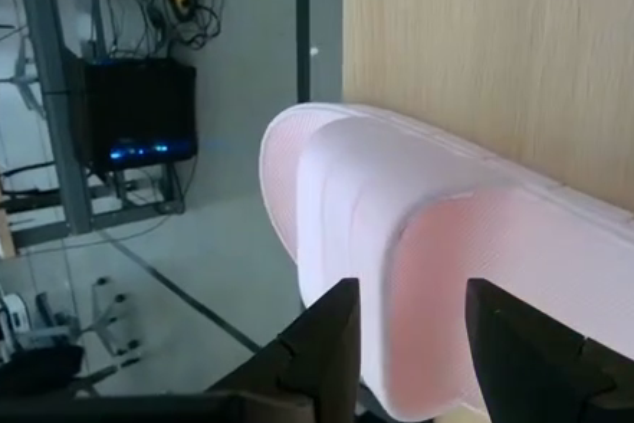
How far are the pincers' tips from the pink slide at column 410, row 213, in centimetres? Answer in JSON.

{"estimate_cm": 4}

